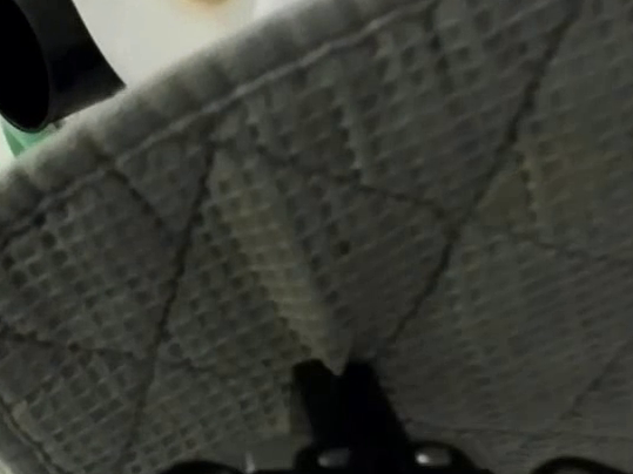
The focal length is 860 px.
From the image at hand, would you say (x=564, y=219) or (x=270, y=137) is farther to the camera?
(x=564, y=219)

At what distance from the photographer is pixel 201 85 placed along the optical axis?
0.122 m

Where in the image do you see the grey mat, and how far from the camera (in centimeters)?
[543,238], 15.6 centimeters

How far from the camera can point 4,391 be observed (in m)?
0.136

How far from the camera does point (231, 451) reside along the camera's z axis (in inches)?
6.66

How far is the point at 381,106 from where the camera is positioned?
0.430ft

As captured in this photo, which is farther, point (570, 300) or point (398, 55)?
point (570, 300)

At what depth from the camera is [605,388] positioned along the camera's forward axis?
0.611ft

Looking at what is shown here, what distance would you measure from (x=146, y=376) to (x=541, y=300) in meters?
0.074

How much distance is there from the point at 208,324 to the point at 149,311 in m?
0.011

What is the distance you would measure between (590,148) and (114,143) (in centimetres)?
7.5

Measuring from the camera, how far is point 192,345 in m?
0.148

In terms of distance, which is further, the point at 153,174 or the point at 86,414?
the point at 86,414

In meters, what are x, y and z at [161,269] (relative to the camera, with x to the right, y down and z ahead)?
(-0.025, 0.005, 0.136)

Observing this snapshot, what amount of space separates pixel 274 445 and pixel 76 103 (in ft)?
0.971

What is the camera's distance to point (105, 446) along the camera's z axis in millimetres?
153

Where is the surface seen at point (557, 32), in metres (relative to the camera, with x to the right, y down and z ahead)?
(0.033, -0.029, 0.132)

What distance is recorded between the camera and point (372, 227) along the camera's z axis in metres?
0.144
